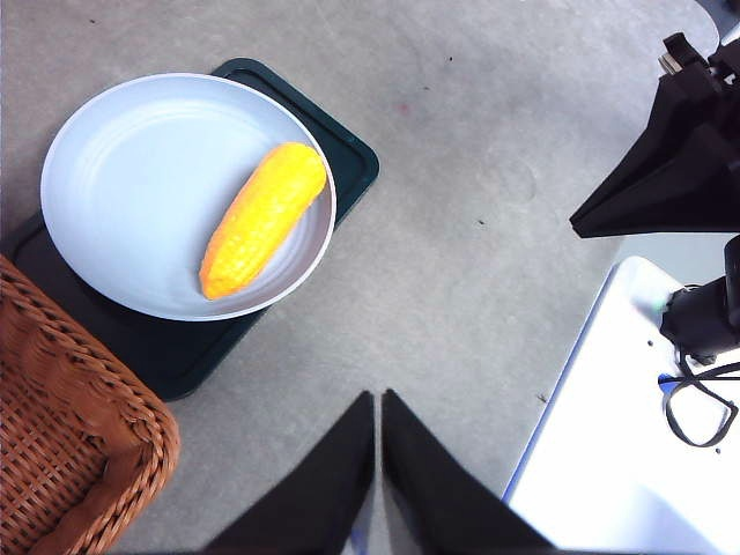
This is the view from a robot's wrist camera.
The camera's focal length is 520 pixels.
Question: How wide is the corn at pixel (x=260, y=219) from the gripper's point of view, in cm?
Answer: approx. 4.5 cm

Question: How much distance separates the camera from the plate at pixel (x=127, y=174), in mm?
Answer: approx. 400 mm

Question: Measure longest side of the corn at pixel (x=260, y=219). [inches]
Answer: approx. 5.5 in

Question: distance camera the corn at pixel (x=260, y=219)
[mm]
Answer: approx. 374 mm

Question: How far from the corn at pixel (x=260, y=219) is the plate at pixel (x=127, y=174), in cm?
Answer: approx. 11.5 cm

